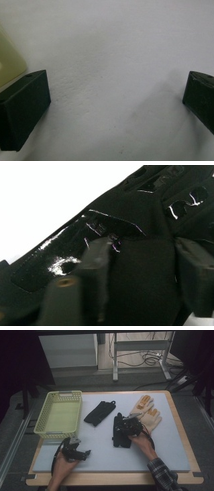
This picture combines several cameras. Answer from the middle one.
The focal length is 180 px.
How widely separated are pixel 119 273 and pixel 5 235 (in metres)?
0.094

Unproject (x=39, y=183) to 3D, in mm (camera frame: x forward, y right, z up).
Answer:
(155, -57, 52)

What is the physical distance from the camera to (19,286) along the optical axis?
9.5cm

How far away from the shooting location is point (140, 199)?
0.119 m

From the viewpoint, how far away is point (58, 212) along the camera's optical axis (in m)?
0.140

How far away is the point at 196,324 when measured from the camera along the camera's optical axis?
0.087m

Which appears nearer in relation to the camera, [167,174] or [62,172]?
[167,174]

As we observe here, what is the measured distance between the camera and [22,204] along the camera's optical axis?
148 mm

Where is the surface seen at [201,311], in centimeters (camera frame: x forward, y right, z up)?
(6.6, 3.7, -2.6)

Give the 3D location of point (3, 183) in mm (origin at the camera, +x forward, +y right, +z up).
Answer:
(160, -88, 53)

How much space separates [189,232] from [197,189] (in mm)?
37

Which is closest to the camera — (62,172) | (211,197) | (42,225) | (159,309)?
(159,309)

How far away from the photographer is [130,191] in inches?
4.93

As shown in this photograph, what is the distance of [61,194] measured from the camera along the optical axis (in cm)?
14.8

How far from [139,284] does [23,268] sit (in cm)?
6.3

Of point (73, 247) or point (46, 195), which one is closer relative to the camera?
point (73, 247)

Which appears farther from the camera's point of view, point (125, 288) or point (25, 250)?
point (25, 250)

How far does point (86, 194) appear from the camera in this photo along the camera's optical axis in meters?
0.144

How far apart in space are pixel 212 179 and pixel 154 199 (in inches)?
1.86

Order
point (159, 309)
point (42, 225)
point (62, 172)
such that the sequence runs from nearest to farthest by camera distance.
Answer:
1. point (159, 309)
2. point (42, 225)
3. point (62, 172)

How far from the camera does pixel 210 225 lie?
10.0cm

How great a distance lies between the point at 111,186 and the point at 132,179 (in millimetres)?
18

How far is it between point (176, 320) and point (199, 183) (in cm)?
9.4
